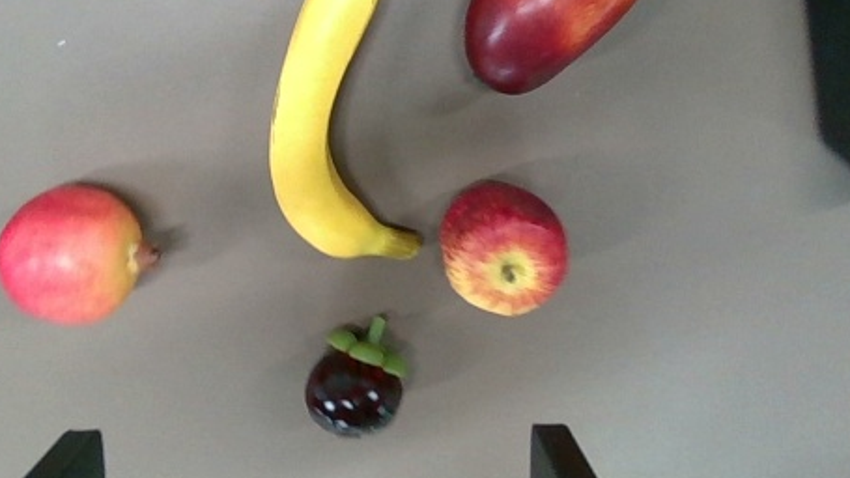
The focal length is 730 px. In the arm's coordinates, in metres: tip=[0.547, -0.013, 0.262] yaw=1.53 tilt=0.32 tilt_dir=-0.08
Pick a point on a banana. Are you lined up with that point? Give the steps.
Banana: at (320, 107)
Spot straight below the gripper: (354, 89)
Gap right in the picture ≈ -0.017 m
Gap up in the picture ≈ 0.000 m
Picture right, in the arm's axes = (cos(yaw), sin(yaw)) = (cos(1.53), sin(1.53)) = (0.041, 0.999)
Picture up, in the arm's axes = (-sin(yaw), cos(yaw)) = (-0.999, 0.041)
Move = gap right × picture right + gap up × picture up = -0.017 × (0.041, 0.999) + 0.000 × (-0.999, 0.041) = (-0.001, -0.017) m
Target = tip + move = (0.547, -0.013) + (-0.001, -0.017) = (0.546, -0.030) m
Length of the move = √((-0.001)² + (-0.017)²) = 0.017 m
Lined up (within 0.02 m)? 0.017 < 0.02, so yes
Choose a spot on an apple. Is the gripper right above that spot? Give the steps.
Apple: at (501, 247)
Spot straight below the gripper: (354, 89)
Gap right in the picture ≈ 0.079 m
Gap up in the picture ≈ -0.072 m
Picture right, in the arm's axes = (cos(yaw), sin(yaw)) = (cos(1.53), sin(1.53)) = (0.041, 0.999)
Picture up, in the arm's axes = (-sin(yaw), cos(yaw)) = (-0.999, 0.041)
Move = gap right × picture right + gap up × picture up = 0.079 × (0.041, 0.999) + (-0.072) × (-0.999, 0.041) = (0.075, 0.076) m
Target = tip + move = (0.547, -0.013) + (0.075, 0.076) = (0.622, 0.063) m
Length of the move = √(0.075² + 0.076²) = 0.107 m
Lined up (within 0.02 m)? 0.107 ≥ 0.02, so no
